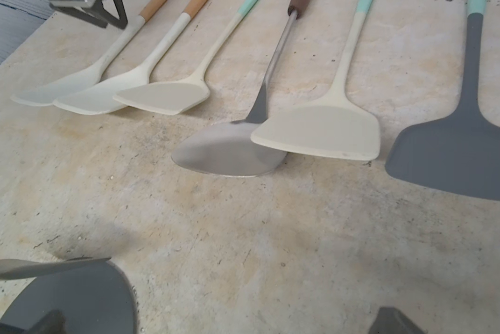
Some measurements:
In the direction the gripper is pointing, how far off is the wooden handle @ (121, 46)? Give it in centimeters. 41.9 centimeters.
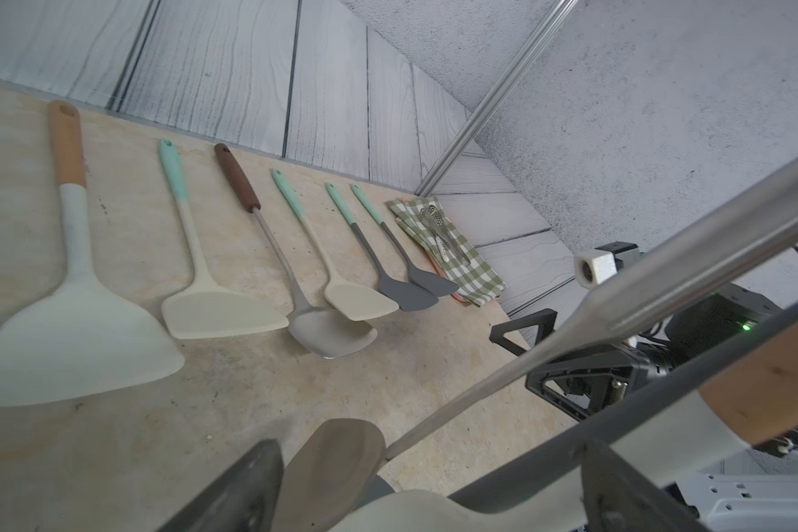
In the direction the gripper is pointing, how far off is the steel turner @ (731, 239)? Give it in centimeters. 3.0 centimeters.
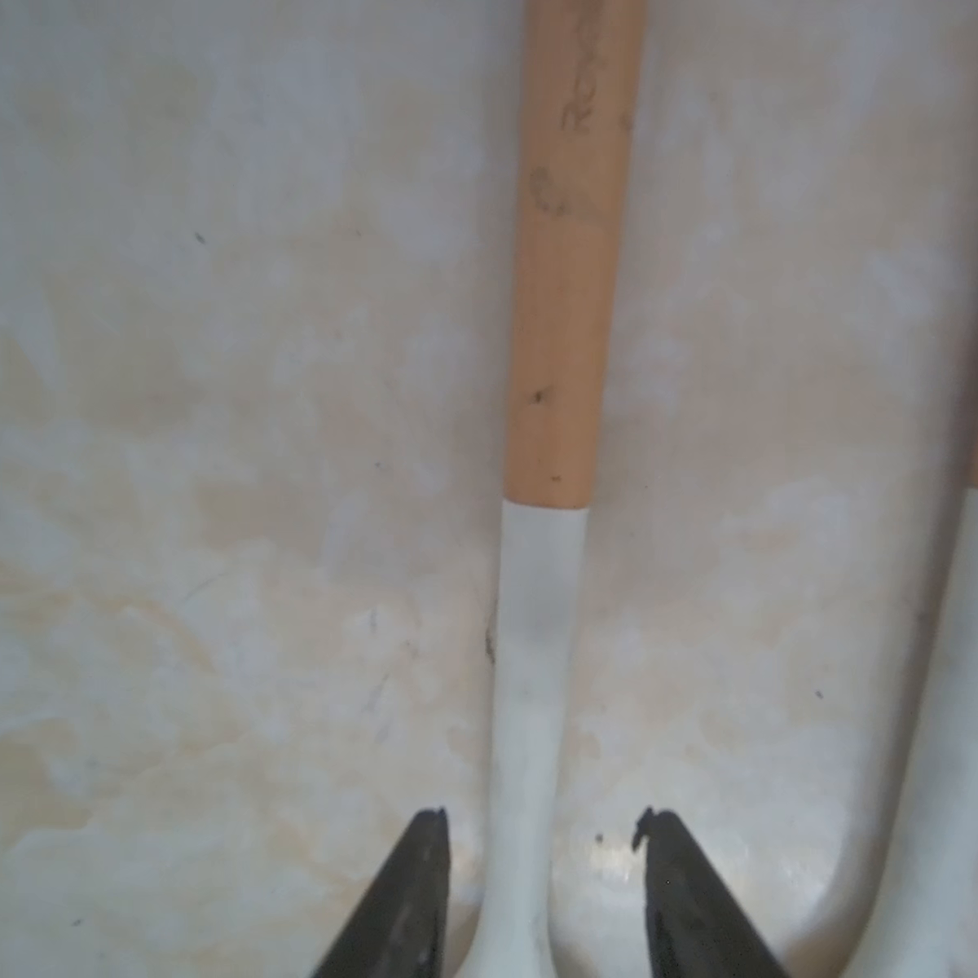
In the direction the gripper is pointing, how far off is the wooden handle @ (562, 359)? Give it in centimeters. 3.6 centimeters.
